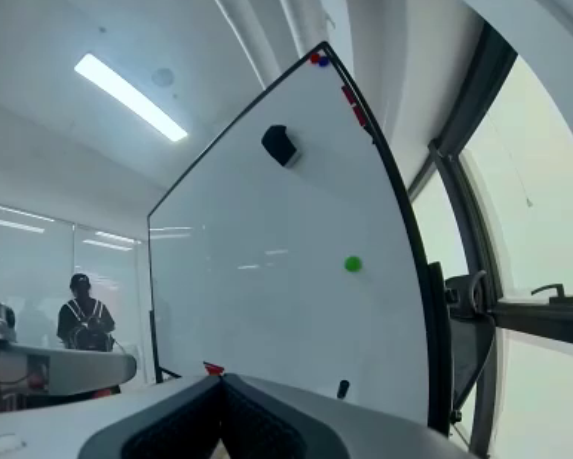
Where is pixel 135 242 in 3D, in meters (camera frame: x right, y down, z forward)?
(-2.201, 0.144, 2.812)

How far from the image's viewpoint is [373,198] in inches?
16.89

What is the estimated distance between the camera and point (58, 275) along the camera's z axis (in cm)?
162.1

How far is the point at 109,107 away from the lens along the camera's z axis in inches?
73.61

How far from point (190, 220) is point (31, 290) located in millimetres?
2317

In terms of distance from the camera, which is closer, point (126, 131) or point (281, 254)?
point (281, 254)

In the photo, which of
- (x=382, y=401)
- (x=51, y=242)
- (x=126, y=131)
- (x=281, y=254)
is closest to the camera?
(x=382, y=401)

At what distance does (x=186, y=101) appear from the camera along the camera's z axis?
7.068ft

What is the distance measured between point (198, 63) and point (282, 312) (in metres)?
2.290

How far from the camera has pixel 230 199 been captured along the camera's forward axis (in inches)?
26.55

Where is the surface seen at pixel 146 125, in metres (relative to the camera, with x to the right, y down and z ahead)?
(-1.602, -1.341, 2.293)

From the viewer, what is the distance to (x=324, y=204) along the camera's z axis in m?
0.488

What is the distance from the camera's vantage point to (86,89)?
155.9 centimetres

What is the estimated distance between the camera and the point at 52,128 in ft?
5.472

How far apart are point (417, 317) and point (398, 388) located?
0.426 feet

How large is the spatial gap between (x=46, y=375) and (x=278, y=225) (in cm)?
51.2

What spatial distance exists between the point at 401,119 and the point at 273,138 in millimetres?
779

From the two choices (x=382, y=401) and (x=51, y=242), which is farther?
(x=51, y=242)

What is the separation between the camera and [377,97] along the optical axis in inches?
42.97

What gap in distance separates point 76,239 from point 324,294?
2.964 metres

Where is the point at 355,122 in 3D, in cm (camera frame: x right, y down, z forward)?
(14.7, -21.8, 46.4)

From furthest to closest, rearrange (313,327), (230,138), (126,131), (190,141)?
(190,141)
(126,131)
(230,138)
(313,327)
